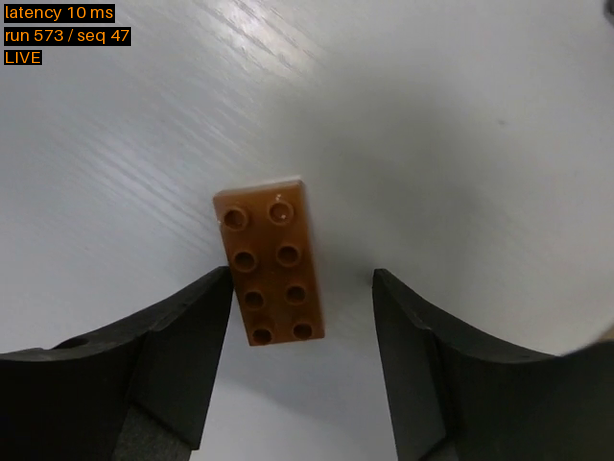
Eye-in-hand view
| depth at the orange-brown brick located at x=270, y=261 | 0.14 m |
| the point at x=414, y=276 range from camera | 0.15 m |
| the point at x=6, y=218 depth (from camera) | 0.14 m |
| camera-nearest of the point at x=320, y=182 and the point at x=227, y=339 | The point at x=320, y=182 |
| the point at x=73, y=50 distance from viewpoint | 0.12 m |
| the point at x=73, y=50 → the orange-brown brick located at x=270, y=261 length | 0.10 m |
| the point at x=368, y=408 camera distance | 0.17 m |
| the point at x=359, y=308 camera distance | 0.15 m |
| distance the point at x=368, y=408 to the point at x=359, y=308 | 0.05 m |
